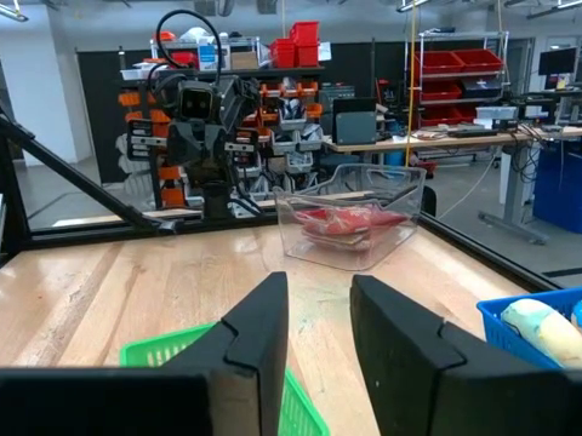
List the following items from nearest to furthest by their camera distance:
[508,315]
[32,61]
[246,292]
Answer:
1. [508,315]
2. [246,292]
3. [32,61]

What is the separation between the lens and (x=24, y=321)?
44.9cm

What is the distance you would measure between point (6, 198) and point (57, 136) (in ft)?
15.664

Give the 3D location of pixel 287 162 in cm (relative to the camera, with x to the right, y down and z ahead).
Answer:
(-2.1, -36.5, 258.1)

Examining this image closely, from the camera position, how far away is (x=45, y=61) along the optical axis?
445.4cm

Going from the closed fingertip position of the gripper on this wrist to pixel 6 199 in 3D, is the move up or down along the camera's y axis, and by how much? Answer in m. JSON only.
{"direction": "up", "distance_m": 0.051}

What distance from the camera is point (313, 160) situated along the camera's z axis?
2.682 meters

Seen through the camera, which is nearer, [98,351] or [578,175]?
[98,351]

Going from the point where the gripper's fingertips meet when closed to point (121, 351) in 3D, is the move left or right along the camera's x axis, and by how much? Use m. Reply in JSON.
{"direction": "left", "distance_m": 0.174}

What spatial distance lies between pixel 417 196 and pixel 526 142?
8.384 feet

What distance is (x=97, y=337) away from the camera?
414mm

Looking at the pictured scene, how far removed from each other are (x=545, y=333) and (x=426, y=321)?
0.265m

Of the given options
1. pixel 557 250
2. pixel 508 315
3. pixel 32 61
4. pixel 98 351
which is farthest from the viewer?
pixel 32 61

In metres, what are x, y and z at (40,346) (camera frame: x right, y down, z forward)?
(-0.265, 0.137, 0.398)

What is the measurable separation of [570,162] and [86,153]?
507.7 centimetres

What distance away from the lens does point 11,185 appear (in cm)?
64.7

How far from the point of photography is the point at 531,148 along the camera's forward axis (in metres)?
3.094

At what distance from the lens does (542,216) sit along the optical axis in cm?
331.9

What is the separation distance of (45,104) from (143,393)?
5.584 metres

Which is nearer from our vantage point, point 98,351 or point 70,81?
point 98,351

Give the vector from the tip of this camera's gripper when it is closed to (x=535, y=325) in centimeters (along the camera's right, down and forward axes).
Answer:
(17.4, 6.1, 18.1)

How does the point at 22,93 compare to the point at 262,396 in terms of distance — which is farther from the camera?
the point at 22,93

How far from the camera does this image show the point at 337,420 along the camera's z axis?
297 mm

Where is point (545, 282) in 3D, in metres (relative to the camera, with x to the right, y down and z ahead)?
(0.294, 0.075, 0.453)

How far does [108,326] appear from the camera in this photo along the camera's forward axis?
1.423 ft

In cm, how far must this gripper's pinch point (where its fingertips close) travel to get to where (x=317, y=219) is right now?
49.9

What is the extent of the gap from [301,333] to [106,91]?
4.355 meters
